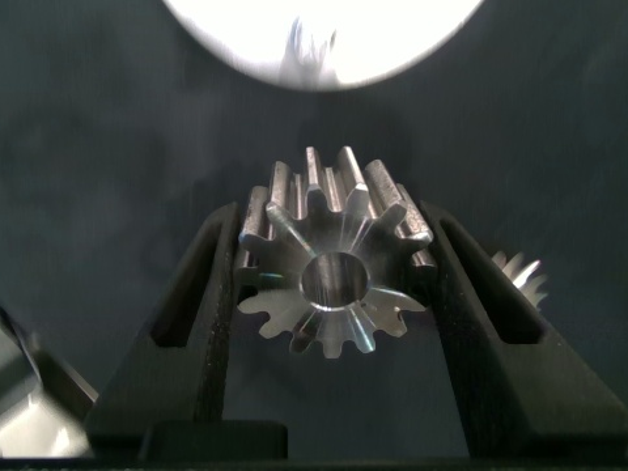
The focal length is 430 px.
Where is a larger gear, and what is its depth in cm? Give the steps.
Location: (335, 234)
Edge pixels: (241, 235), (433, 269)
Apparent size = √((433 − 241)² + (269 − 235)²) = 195 px
Real size ≈ 4.5 cm
Depth = focal length × real size / apparent size = 430 × 4.5 / 195 = 9.9 cm
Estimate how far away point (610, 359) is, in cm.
21.6
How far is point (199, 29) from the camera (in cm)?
15.4
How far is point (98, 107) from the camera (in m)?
0.171
